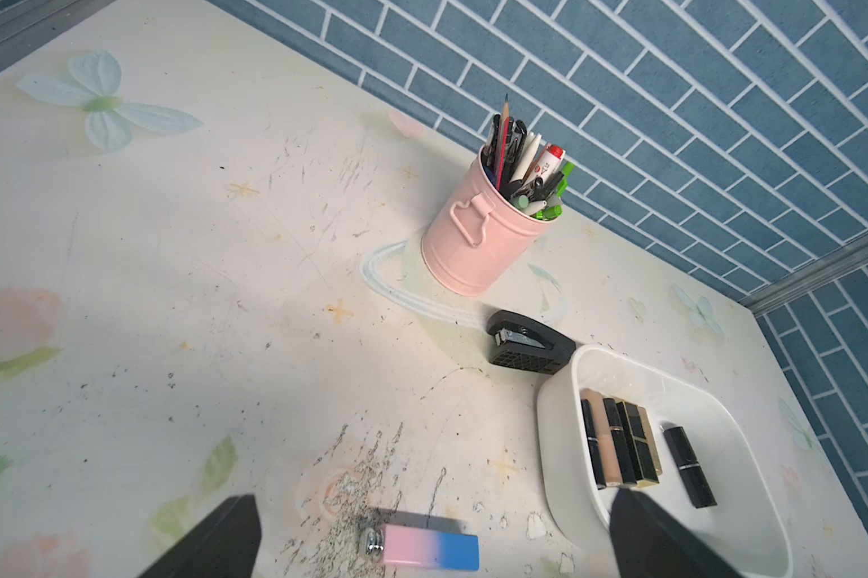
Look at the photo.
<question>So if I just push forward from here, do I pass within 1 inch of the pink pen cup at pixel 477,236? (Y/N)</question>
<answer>N.</answer>
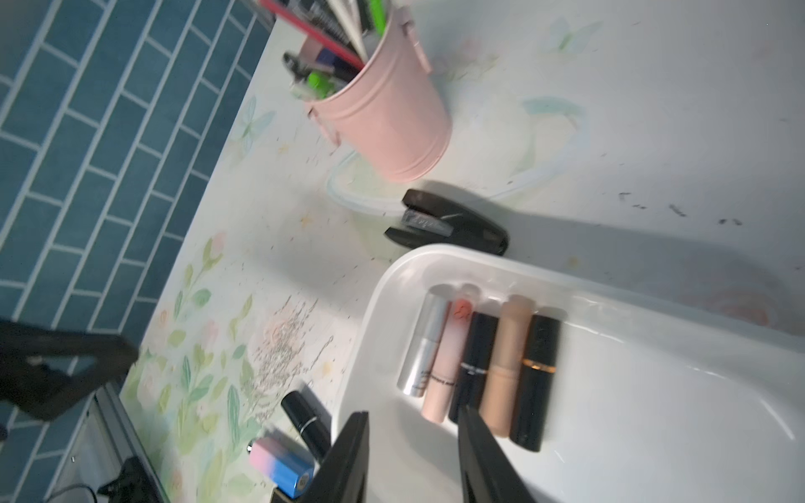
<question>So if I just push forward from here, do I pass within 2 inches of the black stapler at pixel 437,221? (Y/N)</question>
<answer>Y.</answer>
